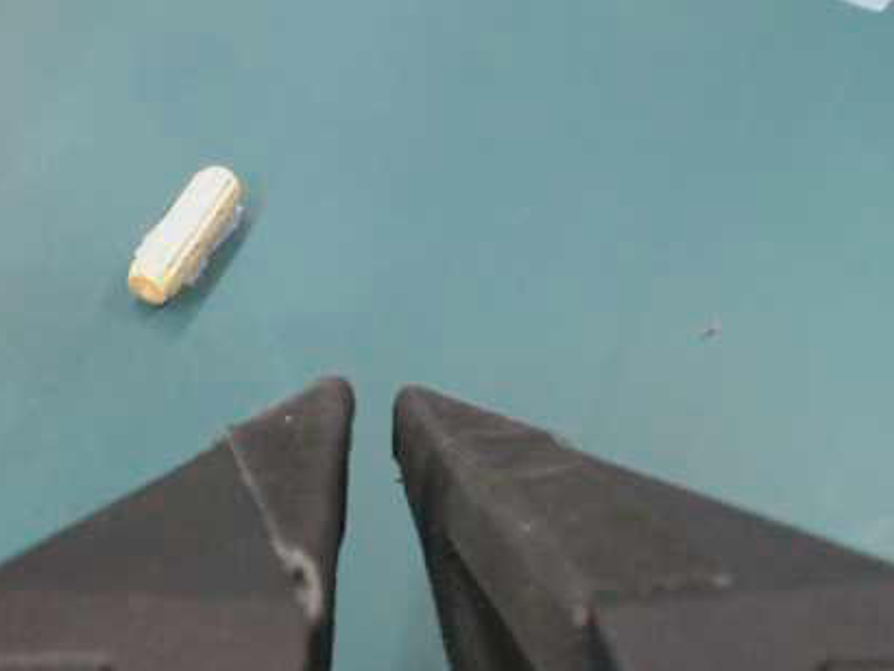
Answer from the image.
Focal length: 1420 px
To grasp the rod, what opening width is needed?
1 cm
How far off is the rod from whoever took this picture?
22 cm
